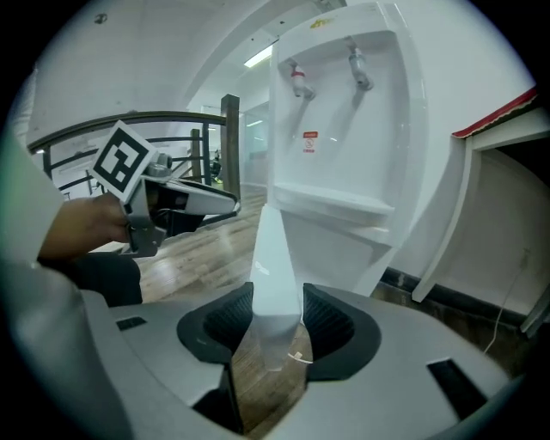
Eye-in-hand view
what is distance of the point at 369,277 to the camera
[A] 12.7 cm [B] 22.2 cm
[B] 22.2 cm
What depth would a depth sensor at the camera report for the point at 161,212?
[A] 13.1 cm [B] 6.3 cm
[A] 13.1 cm
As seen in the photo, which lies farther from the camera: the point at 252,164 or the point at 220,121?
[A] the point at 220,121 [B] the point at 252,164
[B] the point at 252,164
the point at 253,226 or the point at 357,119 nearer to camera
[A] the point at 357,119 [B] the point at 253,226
[A] the point at 357,119
